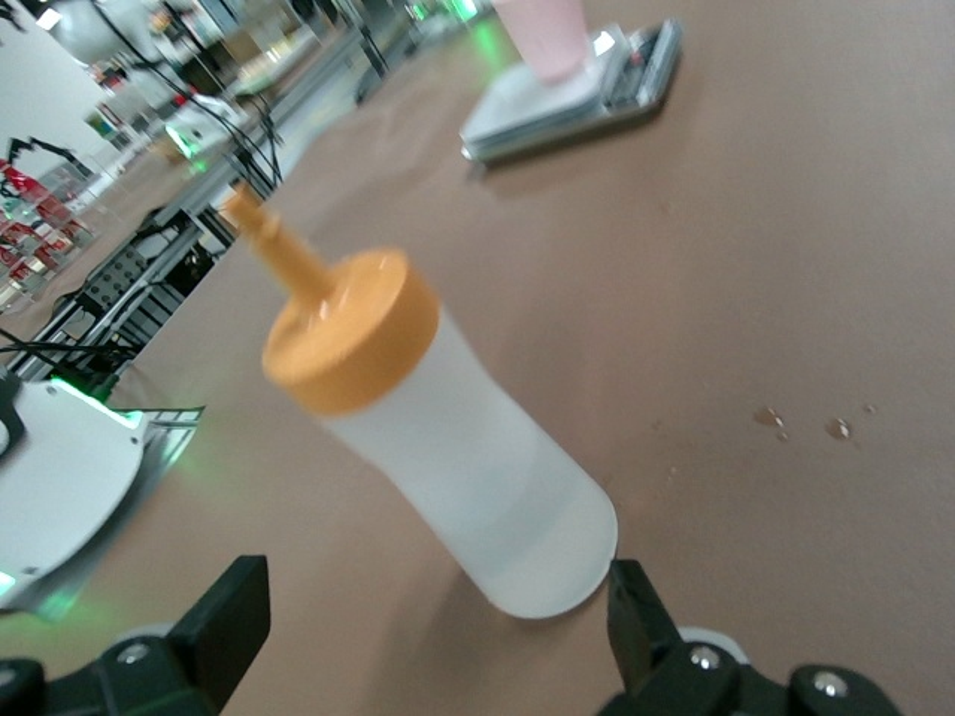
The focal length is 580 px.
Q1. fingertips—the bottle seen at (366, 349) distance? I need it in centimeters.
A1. 6.6

